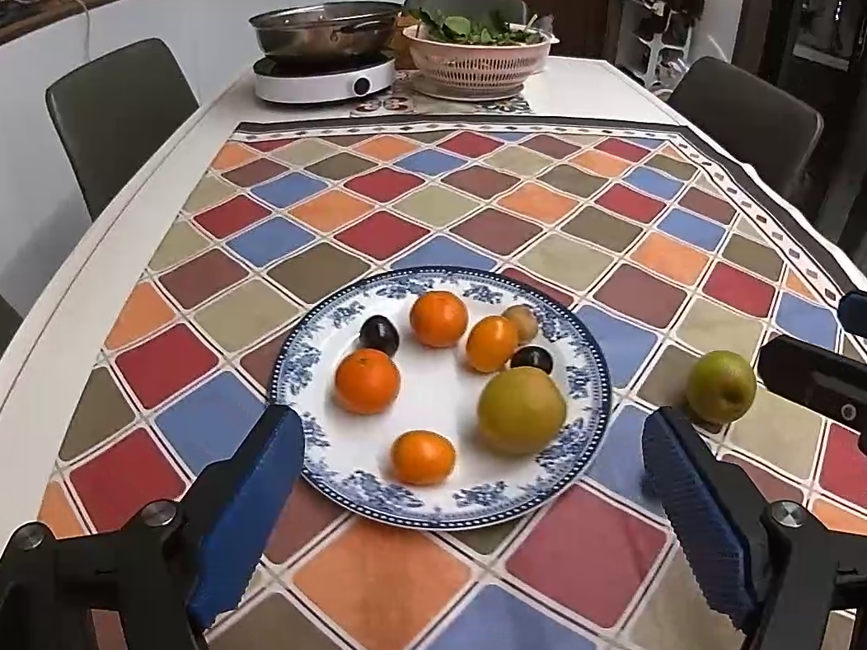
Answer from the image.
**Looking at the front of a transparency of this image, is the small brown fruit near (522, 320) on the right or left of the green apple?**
left

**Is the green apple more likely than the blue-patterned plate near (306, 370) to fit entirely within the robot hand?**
yes

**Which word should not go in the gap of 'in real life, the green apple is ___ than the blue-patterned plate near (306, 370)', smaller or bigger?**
bigger

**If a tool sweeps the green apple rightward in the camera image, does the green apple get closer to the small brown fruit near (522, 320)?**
no

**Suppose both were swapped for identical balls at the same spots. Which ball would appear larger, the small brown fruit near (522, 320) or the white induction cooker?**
the small brown fruit

